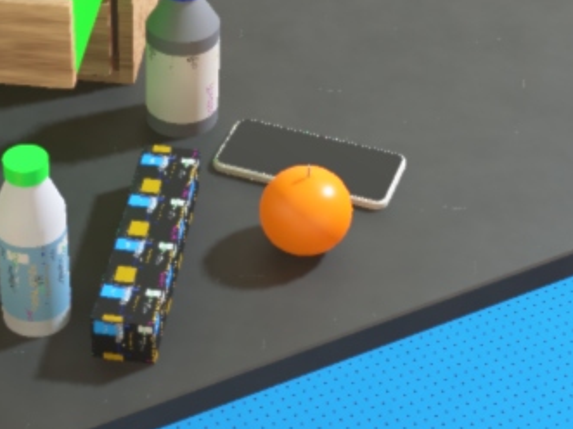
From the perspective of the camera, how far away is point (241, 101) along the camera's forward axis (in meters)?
1.268

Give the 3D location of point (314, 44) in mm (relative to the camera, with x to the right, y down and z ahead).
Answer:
(25, -157, 1344)

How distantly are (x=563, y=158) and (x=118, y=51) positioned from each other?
0.398 meters

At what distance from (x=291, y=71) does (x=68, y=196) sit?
0.860ft

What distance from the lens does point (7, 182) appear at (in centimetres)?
96.0

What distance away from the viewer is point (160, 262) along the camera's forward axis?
3.406 feet

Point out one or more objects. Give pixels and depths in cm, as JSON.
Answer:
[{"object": "bottle", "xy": [32, 246], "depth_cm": 97.2}, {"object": "box", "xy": [146, 256], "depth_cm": 104.2}]

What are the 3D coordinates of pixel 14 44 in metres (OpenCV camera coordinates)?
(-0.202, -0.127, 1.067)

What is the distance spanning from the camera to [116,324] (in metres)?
0.990

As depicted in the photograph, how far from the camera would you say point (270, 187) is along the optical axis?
108.9 cm

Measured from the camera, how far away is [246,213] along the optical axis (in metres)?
1.148

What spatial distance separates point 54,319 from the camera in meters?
1.022

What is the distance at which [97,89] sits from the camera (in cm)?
127.2
